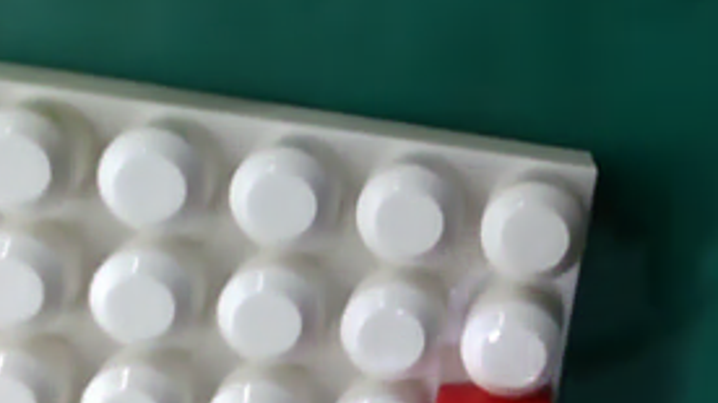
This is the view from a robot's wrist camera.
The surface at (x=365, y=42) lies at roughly 326 mm from the camera.
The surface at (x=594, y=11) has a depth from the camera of 319 mm.
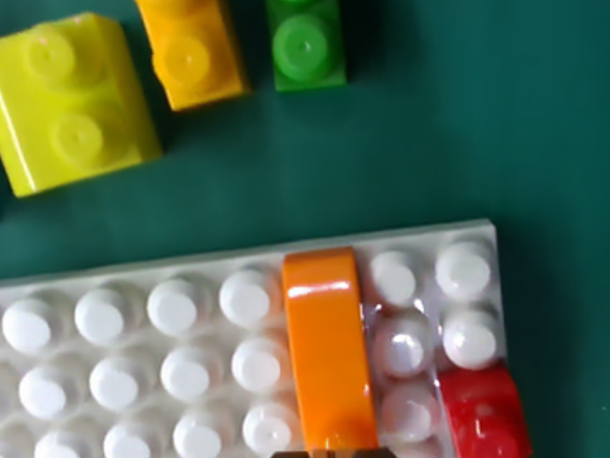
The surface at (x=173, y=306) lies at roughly 338 mm from the camera.
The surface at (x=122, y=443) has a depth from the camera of 351 mm.
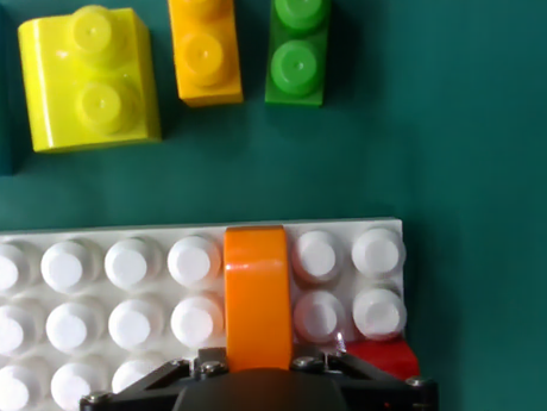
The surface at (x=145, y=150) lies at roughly 307 mm from the camera.
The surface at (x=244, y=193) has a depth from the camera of 309 mm.
